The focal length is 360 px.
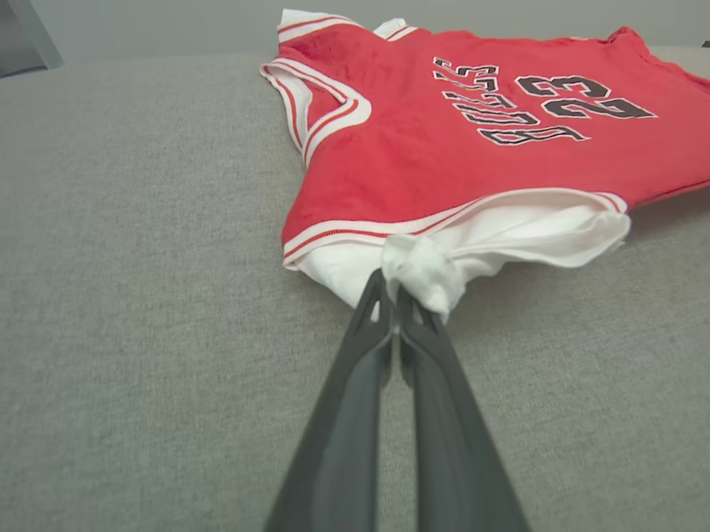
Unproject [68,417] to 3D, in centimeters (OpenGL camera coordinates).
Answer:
(-12.3, -6.5, -16.1)

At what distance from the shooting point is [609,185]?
0.706 feet

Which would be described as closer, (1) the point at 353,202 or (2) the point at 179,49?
(1) the point at 353,202

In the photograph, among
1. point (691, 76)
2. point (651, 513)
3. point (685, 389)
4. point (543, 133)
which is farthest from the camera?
point (691, 76)

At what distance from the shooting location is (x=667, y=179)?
0.714 feet

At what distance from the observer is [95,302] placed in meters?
0.189

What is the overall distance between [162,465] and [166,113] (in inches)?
9.58

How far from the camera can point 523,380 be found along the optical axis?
169 millimetres

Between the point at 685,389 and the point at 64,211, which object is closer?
the point at 685,389

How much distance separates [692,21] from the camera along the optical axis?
58.7 centimetres

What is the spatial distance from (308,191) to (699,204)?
27.1 cm

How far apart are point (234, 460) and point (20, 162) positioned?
25.1 centimetres

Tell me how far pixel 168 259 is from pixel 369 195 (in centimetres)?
11.5

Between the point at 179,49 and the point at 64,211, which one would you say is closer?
the point at 64,211

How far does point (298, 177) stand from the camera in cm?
23.6

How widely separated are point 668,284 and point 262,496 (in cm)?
24.1

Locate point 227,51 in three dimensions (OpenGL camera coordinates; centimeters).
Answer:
(-19.7, 33.5, -55.6)

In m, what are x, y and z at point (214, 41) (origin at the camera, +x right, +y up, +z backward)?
(-0.212, 0.344, -0.545)

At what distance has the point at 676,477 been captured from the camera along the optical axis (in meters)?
0.151

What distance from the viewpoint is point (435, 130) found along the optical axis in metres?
0.245

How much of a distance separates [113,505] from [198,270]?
0.107 m

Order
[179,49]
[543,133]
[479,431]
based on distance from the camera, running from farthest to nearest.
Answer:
[179,49]
[543,133]
[479,431]

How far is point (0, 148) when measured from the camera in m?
0.259
